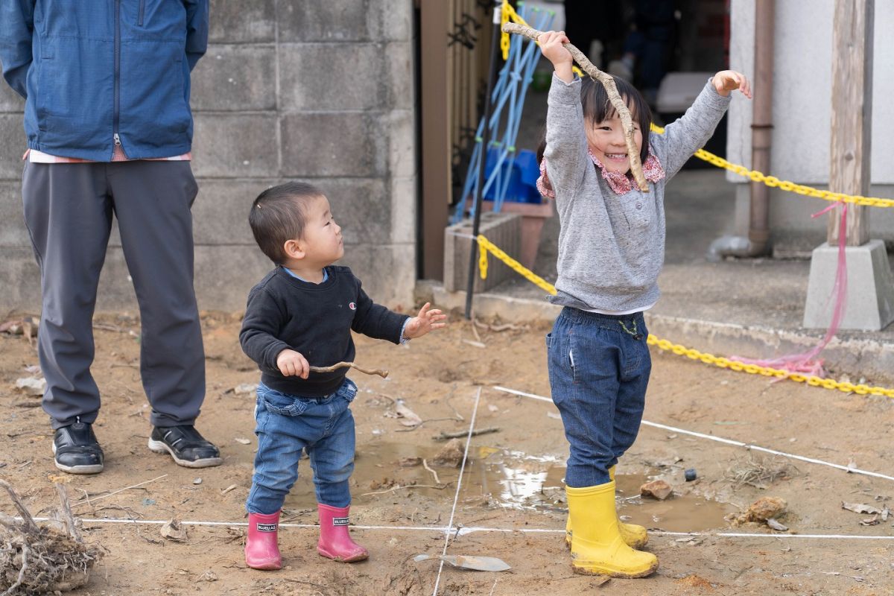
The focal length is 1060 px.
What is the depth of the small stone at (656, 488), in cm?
367.0
